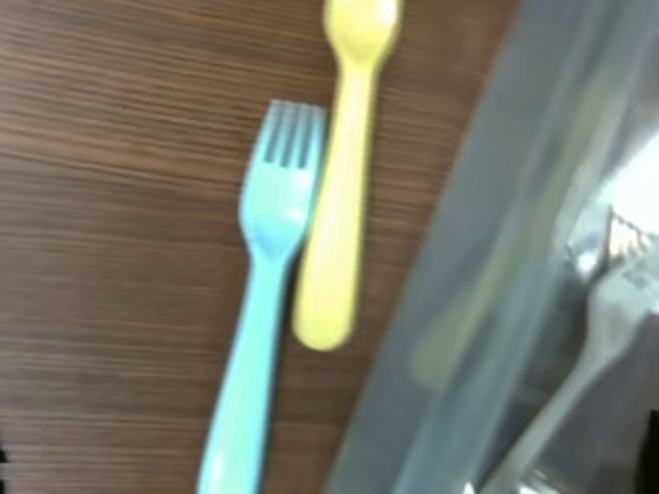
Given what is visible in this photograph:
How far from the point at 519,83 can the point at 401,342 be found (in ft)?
0.361

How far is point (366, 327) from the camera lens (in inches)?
10.27

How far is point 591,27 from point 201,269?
176 millimetres

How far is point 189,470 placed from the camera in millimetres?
256

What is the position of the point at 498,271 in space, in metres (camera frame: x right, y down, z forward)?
(0.067, 0.010, 0.268)

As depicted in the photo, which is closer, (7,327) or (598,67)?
(7,327)

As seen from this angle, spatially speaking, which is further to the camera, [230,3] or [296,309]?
[296,309]

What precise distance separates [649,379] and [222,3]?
0.232 meters

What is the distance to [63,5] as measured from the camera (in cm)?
21.9

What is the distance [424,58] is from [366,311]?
9.8 centimetres

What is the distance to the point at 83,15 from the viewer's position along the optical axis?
0.725 feet

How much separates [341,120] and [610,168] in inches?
4.44

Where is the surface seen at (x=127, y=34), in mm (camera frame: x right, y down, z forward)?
(-69, -73, 225)

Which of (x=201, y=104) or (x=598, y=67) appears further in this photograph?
(x=598, y=67)

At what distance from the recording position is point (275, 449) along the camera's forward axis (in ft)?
0.860

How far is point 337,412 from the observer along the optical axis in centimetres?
26.5

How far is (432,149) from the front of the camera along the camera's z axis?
25.4 centimetres

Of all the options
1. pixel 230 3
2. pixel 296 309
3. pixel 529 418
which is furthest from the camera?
pixel 529 418

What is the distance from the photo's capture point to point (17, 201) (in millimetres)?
227

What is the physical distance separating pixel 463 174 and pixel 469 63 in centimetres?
4.2

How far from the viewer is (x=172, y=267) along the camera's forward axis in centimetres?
24.2

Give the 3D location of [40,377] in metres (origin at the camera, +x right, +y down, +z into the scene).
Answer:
(-0.103, 0.046, 0.239)

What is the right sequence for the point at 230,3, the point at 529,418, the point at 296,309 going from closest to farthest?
the point at 230,3
the point at 296,309
the point at 529,418
